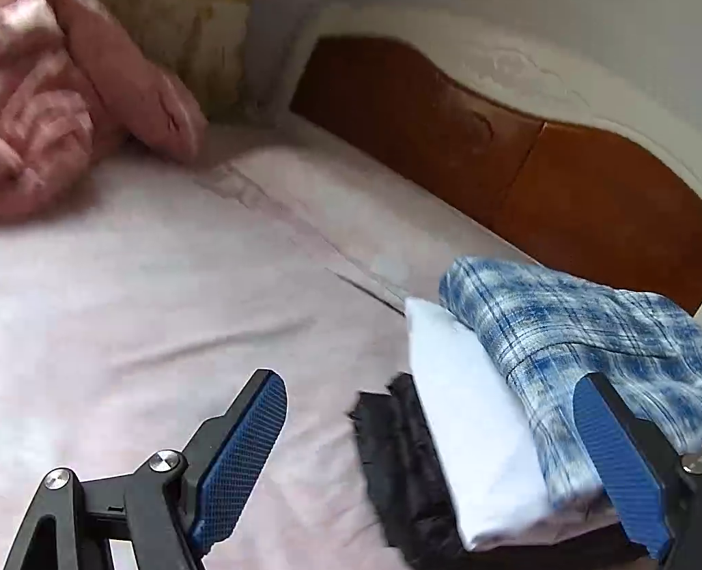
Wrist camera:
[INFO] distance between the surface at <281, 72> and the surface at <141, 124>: 75 centimeters
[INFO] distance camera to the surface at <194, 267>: 53 centimeters
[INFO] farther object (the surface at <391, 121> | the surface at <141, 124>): The surface at <391, 121>
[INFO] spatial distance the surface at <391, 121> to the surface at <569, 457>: 102 centimeters
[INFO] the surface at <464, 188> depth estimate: 95 centimeters
